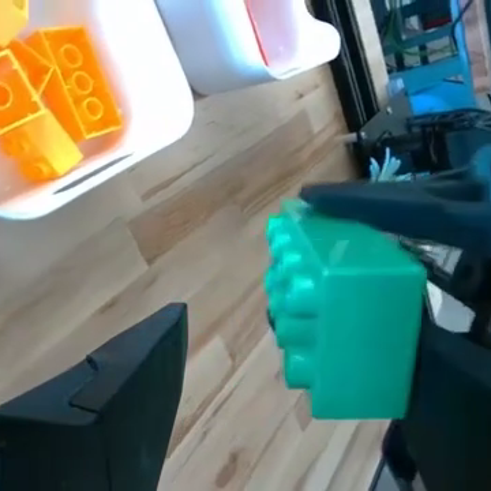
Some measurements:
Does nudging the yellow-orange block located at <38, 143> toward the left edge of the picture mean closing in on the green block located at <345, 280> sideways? No.
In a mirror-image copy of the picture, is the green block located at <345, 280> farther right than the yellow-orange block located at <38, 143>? No.
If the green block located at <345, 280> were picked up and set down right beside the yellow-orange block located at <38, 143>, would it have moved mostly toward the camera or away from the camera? Away from the camera.
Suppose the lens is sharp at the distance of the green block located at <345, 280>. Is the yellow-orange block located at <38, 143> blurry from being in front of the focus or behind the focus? Behind the focus.
